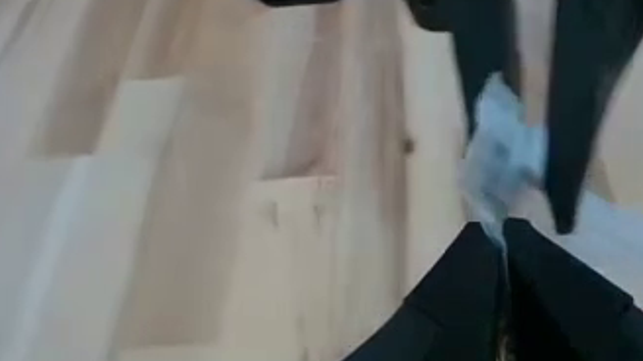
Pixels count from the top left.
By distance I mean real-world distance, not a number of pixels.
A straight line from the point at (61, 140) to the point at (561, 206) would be 31.7 cm long.
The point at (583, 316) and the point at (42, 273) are 30.2 cm apart.
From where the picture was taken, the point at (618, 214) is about 27.2 cm away.
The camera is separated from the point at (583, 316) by 6.7 cm.
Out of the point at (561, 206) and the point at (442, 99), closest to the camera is the point at (561, 206).
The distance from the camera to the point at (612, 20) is 11.5 cm.
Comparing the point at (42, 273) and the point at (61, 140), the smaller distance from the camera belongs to the point at (42, 273).
